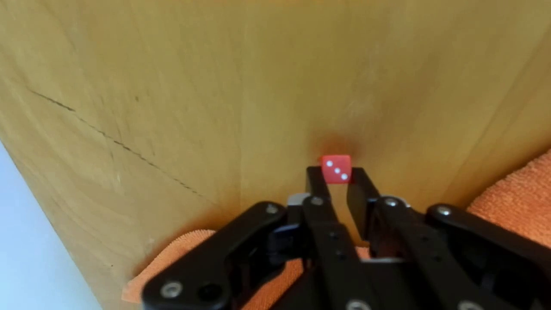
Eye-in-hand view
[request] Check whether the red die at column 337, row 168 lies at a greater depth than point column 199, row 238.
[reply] No
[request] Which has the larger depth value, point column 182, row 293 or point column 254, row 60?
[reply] Point column 254, row 60
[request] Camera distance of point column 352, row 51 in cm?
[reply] 14.0 centimetres
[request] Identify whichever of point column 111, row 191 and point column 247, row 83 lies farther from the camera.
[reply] Point column 111, row 191
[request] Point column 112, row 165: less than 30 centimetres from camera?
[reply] Yes
